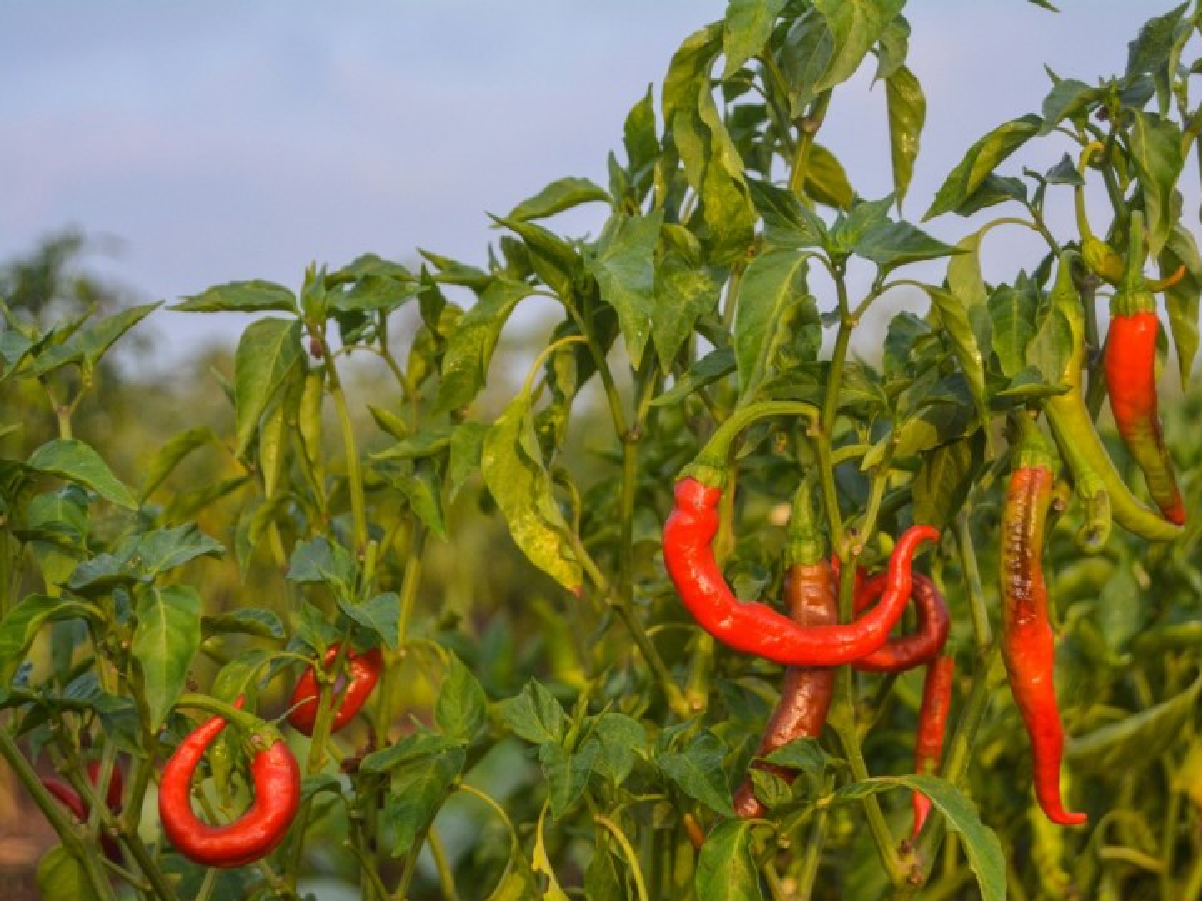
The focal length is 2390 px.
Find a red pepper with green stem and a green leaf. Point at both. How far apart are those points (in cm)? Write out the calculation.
Red pepper with green stem: at (1033, 615), depth ≈ 80.8 cm
Green leaf: at (528, 493), depth ≈ 86.0 cm
Offset across the image ≈ 17.9 cm
Depth offset = 86.0 - 80.8 = 5.2 cm
Straight-line distance = sqrt(offset across the image^2 + depth offset^2) = sqrt(17.9^2 + 5.2^2) = 18.6 cm
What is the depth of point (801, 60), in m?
0.84
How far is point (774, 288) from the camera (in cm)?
75.9
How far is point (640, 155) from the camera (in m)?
0.94
